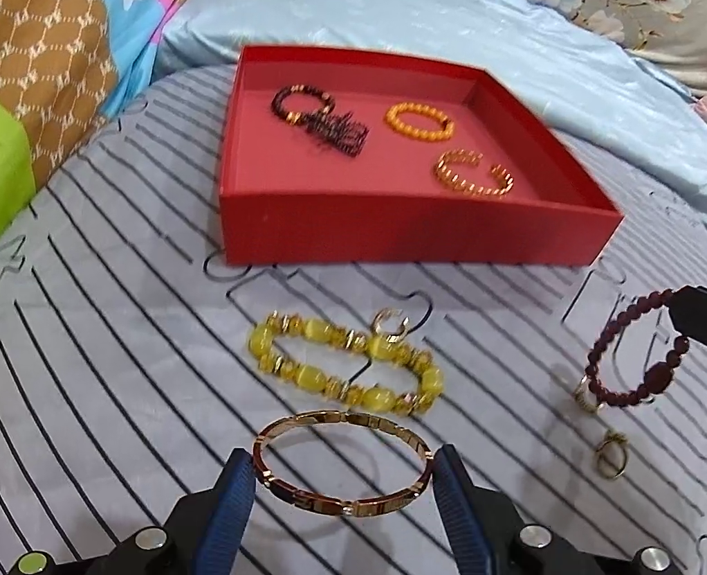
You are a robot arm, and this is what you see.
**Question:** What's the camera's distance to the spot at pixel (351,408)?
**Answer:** 18.0 centimeters.

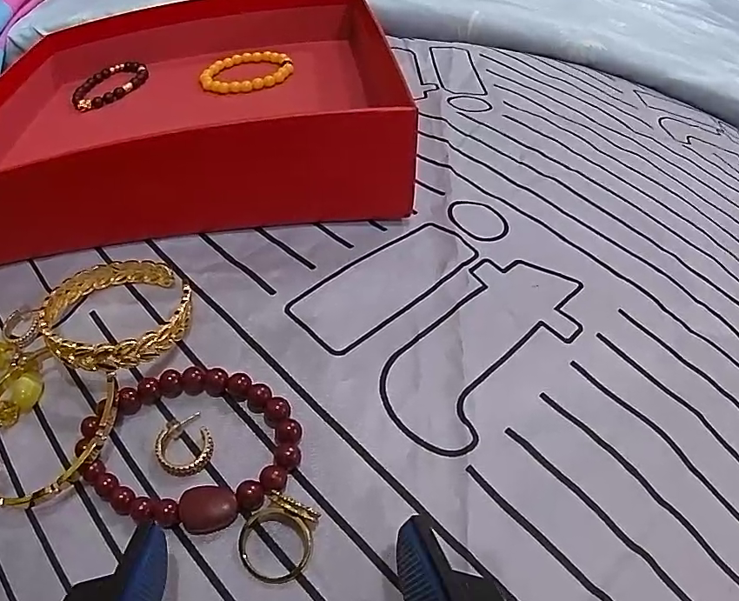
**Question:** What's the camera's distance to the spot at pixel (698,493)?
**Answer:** 14.2 centimeters.

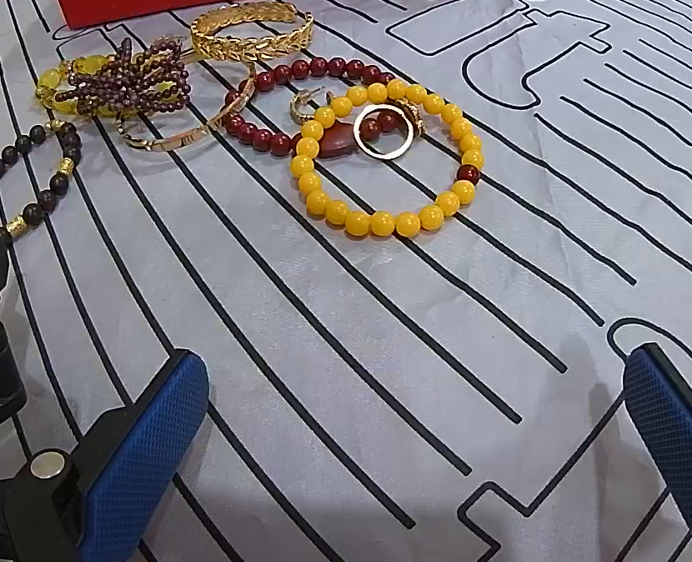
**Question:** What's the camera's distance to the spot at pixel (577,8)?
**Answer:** 22.1 centimeters.

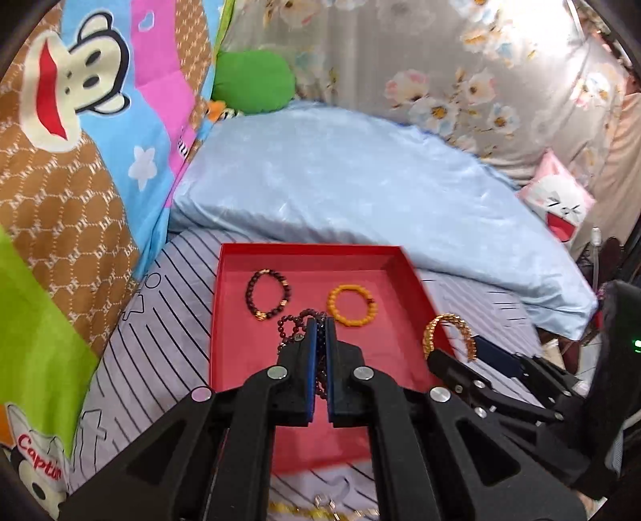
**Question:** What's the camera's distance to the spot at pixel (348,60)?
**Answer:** 72.3 centimeters.

